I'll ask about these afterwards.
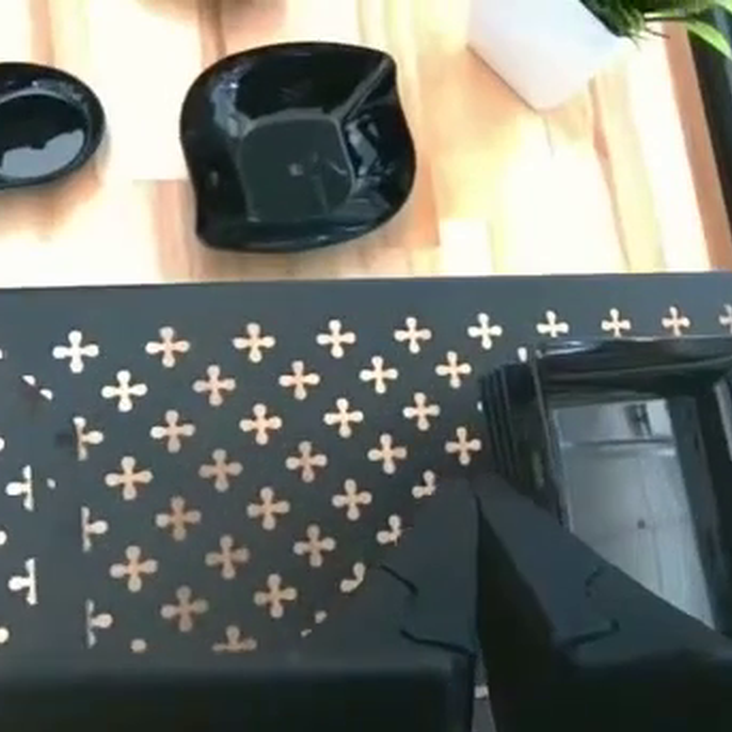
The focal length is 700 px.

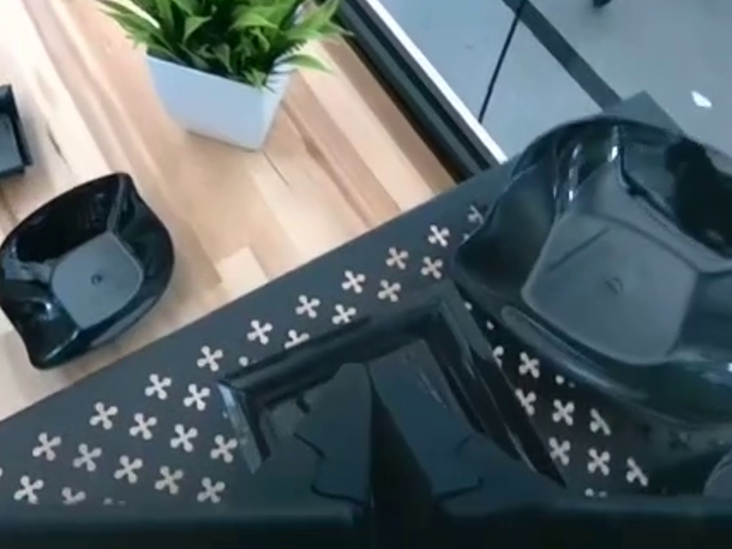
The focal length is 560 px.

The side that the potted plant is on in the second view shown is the left.
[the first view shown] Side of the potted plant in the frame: right.
